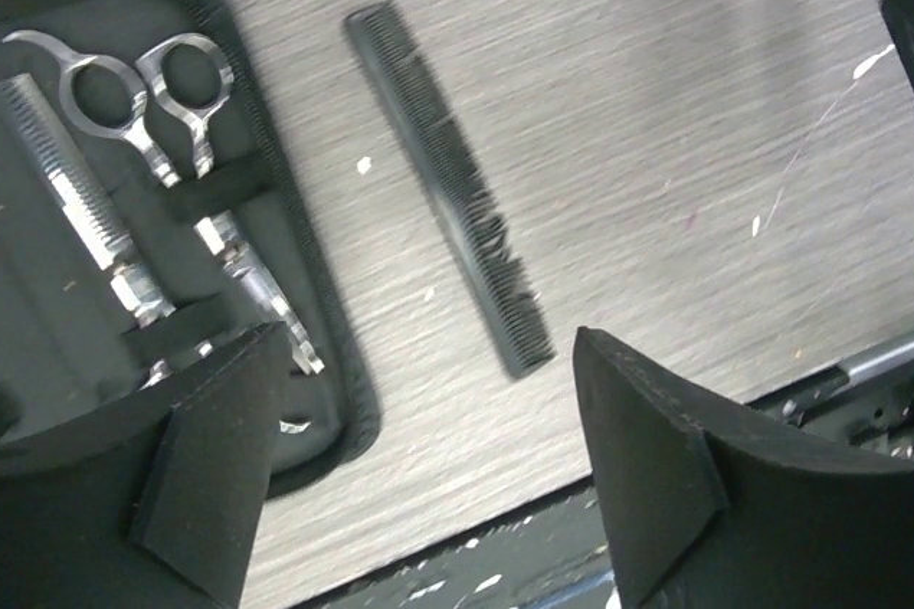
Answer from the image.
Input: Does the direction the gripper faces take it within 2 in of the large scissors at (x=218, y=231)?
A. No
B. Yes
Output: A.
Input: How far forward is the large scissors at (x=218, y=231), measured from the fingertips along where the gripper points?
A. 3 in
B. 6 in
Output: A.
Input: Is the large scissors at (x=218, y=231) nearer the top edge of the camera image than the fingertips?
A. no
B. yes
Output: B.
